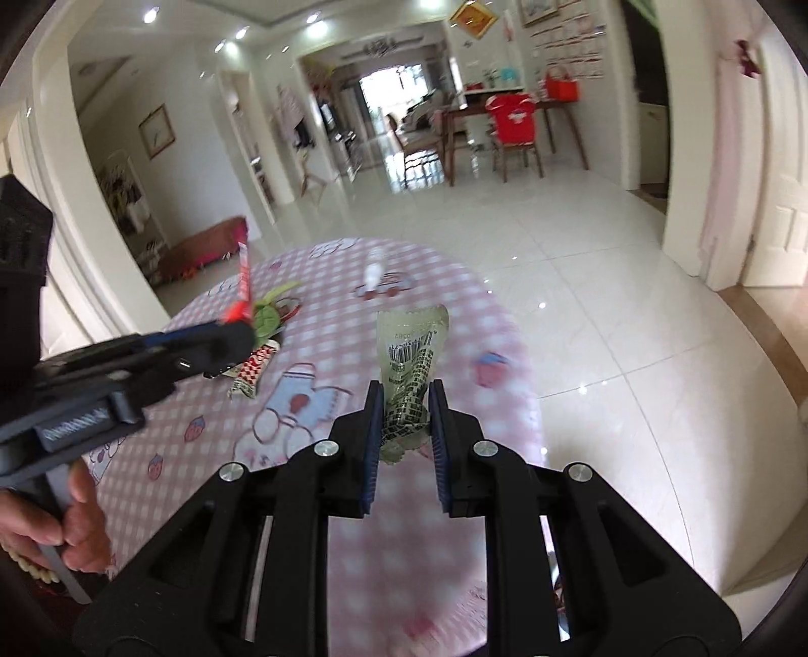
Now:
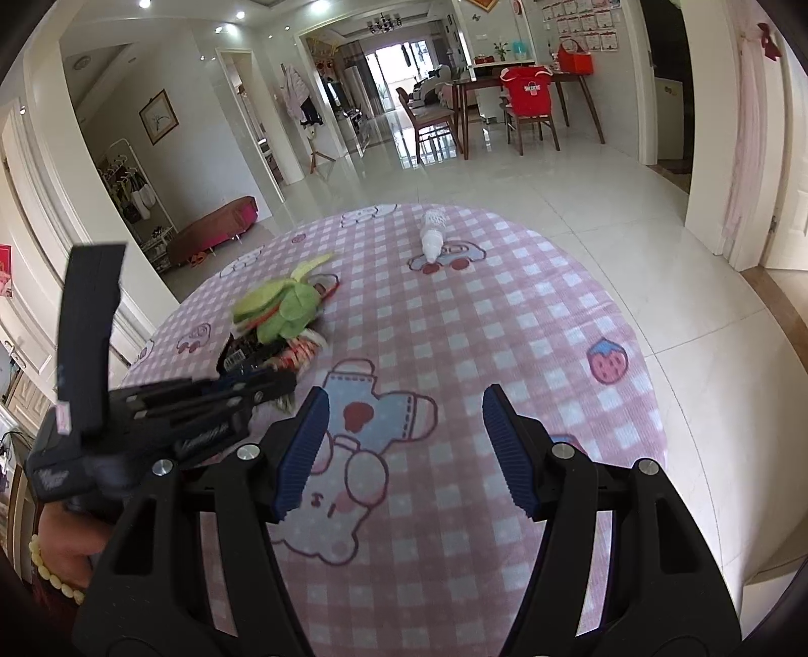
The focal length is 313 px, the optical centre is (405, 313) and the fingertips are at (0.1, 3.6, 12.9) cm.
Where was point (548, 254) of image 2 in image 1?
[465, 284]
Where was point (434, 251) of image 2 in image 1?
[373, 282]
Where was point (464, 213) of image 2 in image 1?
[408, 248]
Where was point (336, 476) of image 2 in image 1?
[279, 444]
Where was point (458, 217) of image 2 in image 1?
[402, 251]
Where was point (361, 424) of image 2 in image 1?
[300, 408]
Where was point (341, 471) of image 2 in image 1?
[282, 440]
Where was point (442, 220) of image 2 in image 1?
[384, 255]
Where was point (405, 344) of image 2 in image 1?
[339, 353]
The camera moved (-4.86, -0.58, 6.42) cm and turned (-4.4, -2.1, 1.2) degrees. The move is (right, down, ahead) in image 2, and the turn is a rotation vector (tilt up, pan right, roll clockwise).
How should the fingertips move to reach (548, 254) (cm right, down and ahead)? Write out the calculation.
Match in image 1: (465, 284)
Lens distortion: too large to triangulate
Depth by eye ≈ 24.2 cm
Right of the camera ≈ 12.1 cm
Down from the camera ≈ -5.0 cm
Offset = (right, down, depth) - fingertips = (12.1, -5.0, 24.2) - (0.1, 3.6, 12.9) = (12.0, -8.6, 11.3) cm
Between the fingers? no
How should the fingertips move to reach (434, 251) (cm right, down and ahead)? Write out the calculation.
Match in image 1: (373, 282)
Lens distortion: small
With the camera's turn undone = (373, 282) rotated by (4.4, 2.1, -1.2) degrees = (383, 258)
Shift in x = 383 - 434 = -51 px
Pixels from centre = 383 - 405 = -22 px
Depth = (focal length * move right - pixels from centre * move ahead) / shift = (313 * (-4.86) - (-22) * 6.42) / (-51) = (-1521.18 - (-141.24)) / (-51) = -1379.94 / (-51) = 27.1 cm
Right of the camera ≈ 2.6 cm
Down from the camera ≈ -5.5 cm
Offset = (right, down, depth) - fingertips = (2.6, -5.5, 27.1) - (0.1, 3.6, 12.9) = (2.5, -9.1, 14.2) cm
Between the fingers? no
